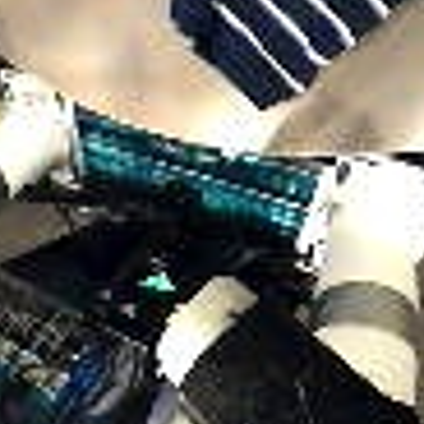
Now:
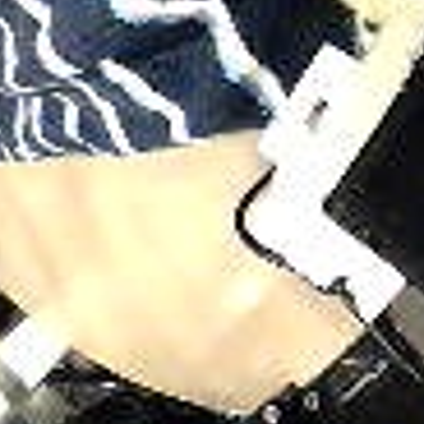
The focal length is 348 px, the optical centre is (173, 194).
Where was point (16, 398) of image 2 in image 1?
out of view
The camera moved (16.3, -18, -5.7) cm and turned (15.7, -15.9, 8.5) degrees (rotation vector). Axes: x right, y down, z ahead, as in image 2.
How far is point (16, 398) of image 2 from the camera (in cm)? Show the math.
In image 1: out of view, so can't triangulate
Estimated depth ≈ 48.2 cm
